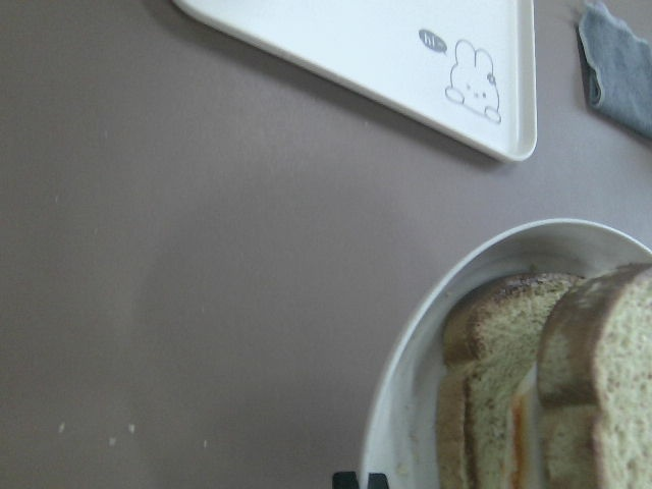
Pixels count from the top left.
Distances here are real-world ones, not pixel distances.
Query: How much distance lies between the point at (312,474) and the point at (75,94), point to point?
Result: Approximately 228 millimetres.
Query: How much distance lies between the point at (473,257) and the point at (64,146), point to point?
Result: Approximately 194 millimetres.
Query: How much distance lies between the point at (378,402) and the point at (178,95), point to point?
Result: Approximately 193 millimetres.
